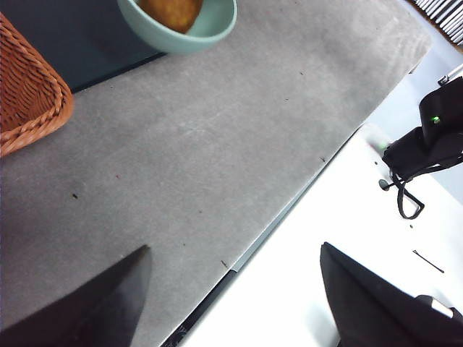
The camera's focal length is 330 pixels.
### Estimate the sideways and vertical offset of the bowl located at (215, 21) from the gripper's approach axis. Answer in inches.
left: 1.1in, then up: 4.1in

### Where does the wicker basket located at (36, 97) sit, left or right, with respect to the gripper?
left

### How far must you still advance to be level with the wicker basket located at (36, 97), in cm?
~19.0cm

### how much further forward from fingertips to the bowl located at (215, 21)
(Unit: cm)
~33.8cm

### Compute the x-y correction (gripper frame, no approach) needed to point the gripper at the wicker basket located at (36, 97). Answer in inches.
left: 7.0in, then up: 1.3in

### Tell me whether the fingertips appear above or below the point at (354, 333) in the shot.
above

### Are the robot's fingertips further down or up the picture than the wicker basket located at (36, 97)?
down

